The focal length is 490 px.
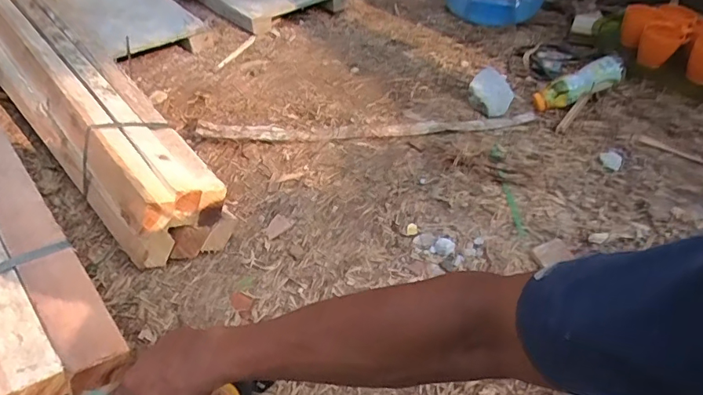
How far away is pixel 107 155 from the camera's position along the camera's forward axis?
2.014ft

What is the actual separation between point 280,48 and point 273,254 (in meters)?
0.553

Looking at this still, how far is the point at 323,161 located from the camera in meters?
0.835

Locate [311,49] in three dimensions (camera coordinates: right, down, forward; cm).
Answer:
(-8.7, -32.6, 107.2)

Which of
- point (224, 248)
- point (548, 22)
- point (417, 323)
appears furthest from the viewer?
point (548, 22)

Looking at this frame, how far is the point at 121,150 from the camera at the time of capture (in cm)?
62.1

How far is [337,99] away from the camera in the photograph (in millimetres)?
959

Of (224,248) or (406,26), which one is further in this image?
(406,26)

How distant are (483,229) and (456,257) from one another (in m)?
0.076

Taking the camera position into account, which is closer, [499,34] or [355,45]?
[355,45]

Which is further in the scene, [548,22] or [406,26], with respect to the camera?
[548,22]

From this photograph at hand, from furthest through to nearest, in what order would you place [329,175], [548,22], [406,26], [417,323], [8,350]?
1. [548,22]
2. [406,26]
3. [329,175]
4. [8,350]
5. [417,323]

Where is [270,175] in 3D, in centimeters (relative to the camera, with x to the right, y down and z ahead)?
(-13.5, -3.7, 81.1)

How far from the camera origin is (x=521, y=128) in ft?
3.265

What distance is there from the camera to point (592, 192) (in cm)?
85.8

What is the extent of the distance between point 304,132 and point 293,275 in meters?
0.312

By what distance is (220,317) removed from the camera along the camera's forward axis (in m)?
0.626

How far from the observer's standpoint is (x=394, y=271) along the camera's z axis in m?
0.702

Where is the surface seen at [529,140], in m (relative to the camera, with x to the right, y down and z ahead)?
(0.353, -0.112, 0.962)

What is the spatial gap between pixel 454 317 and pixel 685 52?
4.885 ft

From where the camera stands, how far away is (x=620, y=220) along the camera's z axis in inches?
31.86

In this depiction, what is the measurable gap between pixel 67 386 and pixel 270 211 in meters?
0.369

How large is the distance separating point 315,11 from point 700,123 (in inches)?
34.81
